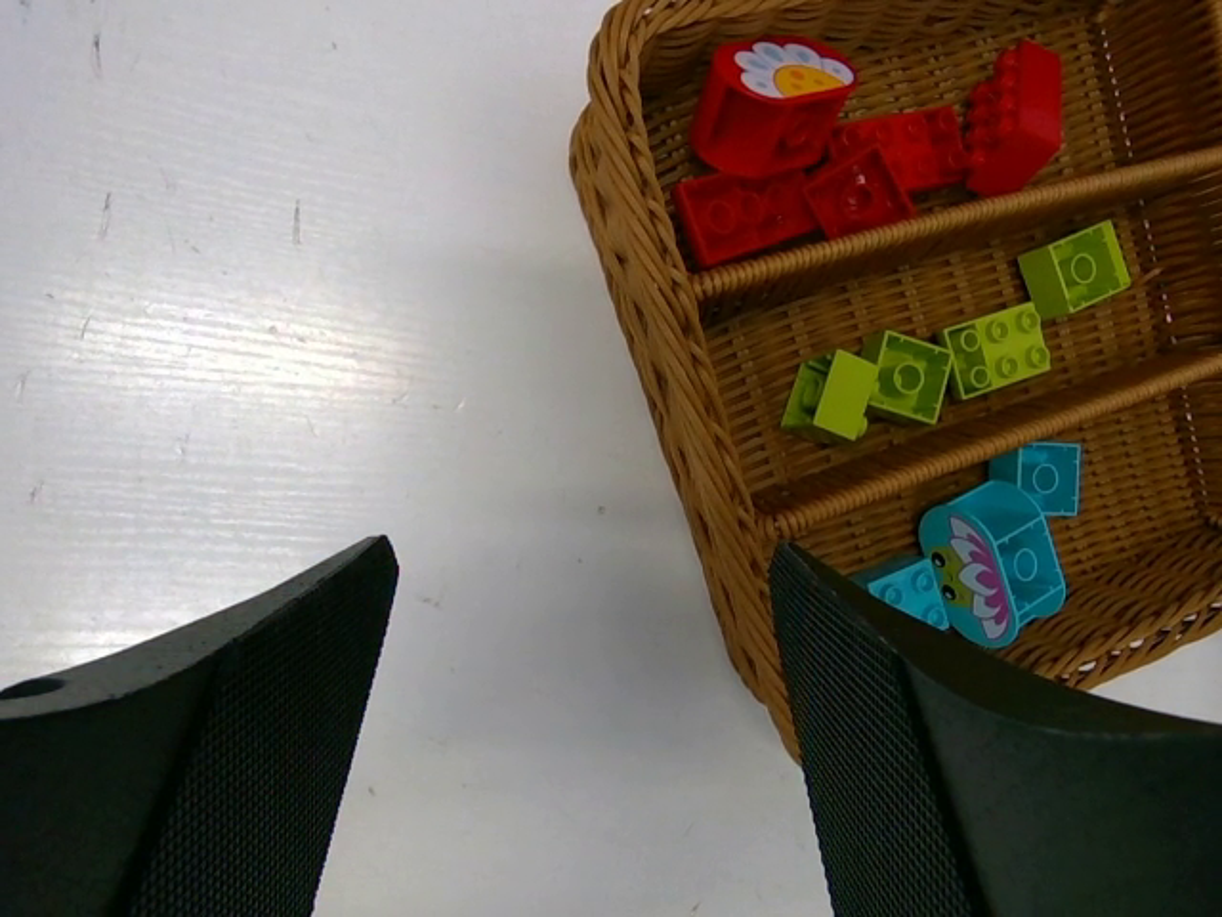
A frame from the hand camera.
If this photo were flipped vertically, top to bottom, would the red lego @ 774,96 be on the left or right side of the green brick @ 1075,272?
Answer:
left
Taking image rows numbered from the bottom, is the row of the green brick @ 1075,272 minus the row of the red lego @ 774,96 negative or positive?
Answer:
negative
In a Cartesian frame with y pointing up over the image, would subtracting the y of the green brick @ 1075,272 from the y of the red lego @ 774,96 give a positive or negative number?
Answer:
positive
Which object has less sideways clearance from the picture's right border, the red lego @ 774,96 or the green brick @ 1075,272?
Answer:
the green brick
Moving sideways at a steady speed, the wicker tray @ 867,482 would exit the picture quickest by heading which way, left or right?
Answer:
right
